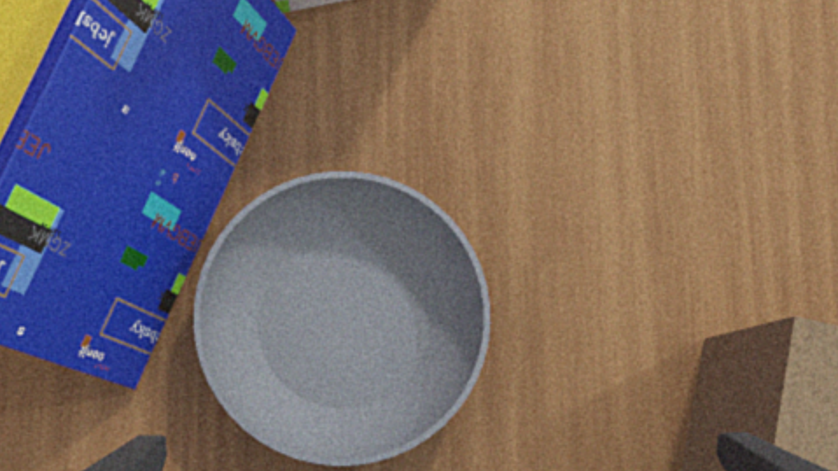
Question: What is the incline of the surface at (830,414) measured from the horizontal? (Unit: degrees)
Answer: 0

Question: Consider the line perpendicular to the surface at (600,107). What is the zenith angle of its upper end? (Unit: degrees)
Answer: 0

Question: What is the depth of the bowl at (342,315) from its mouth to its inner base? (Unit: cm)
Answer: 1.9

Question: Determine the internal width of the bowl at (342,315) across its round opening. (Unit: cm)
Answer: 8.4

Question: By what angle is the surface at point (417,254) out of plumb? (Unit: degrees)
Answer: 58

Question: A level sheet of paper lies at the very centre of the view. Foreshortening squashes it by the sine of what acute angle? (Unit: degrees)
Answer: 77

